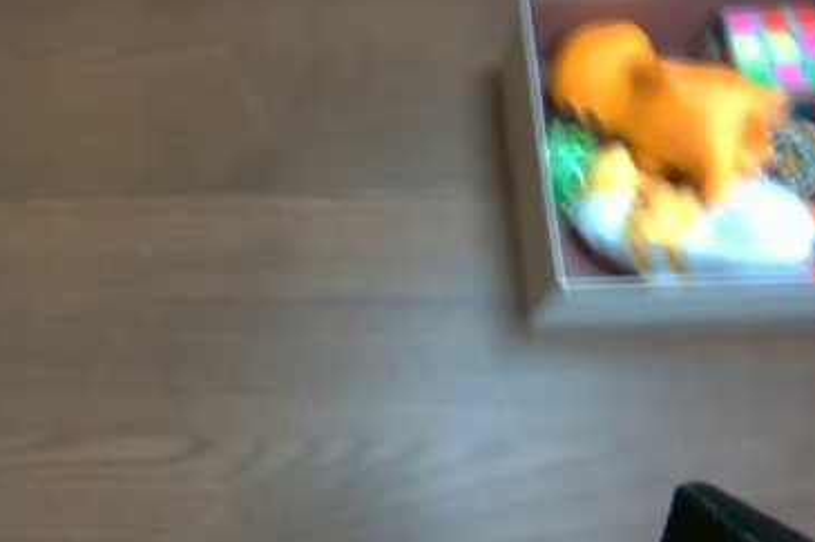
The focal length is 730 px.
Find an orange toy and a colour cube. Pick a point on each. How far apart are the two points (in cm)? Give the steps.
Orange toy: pixel (693, 114), depth ≈ 40.0 cm
Colour cube: pixel (771, 36), depth ≈ 43.5 cm
Gap in the image plane ≈ 8.6 cm
Depth gap = 43.5 - 40.0 = 3.5 cm
Distance = √(gap in the image plane² + depth gap²) = √(8.6² + 3.5²) = 9.3 cm
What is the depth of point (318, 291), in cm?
46.8
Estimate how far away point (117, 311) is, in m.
0.477
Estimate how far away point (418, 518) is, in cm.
41.9
